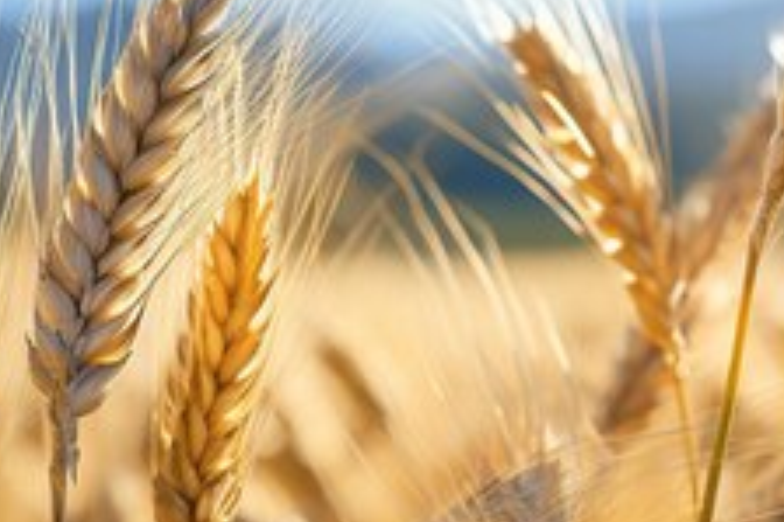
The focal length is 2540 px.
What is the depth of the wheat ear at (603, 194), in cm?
56.6
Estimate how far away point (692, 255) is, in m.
0.675
